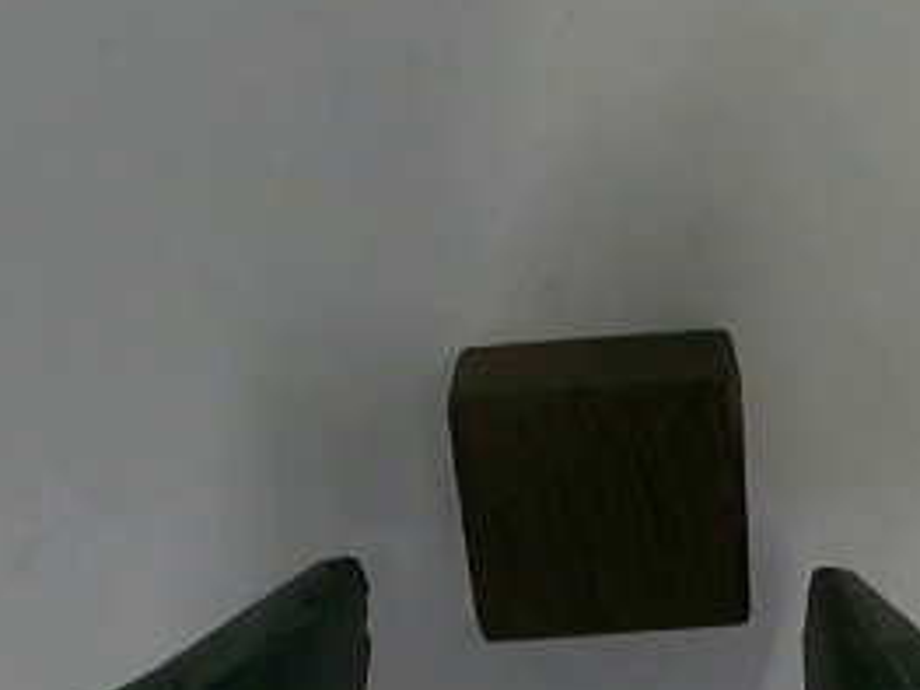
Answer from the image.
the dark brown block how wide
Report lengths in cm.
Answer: 2.9
